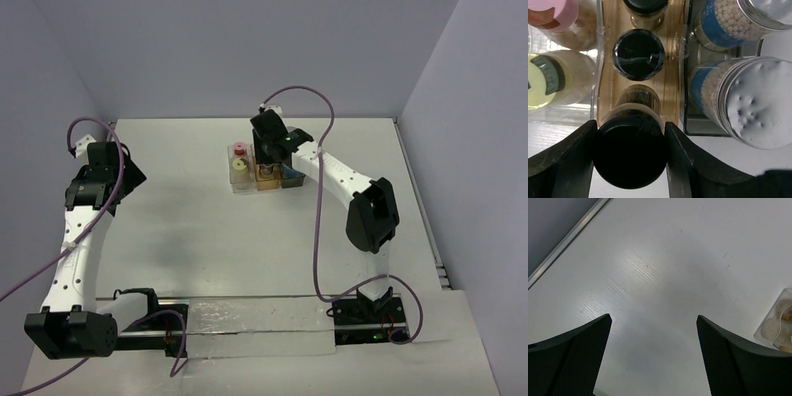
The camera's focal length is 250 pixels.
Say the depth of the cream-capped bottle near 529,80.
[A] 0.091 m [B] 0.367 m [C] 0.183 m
C
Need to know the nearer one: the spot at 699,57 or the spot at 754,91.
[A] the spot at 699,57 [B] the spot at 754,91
B
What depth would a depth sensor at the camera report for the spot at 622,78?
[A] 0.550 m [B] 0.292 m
B
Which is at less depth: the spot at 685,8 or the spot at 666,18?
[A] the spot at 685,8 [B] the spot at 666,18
A
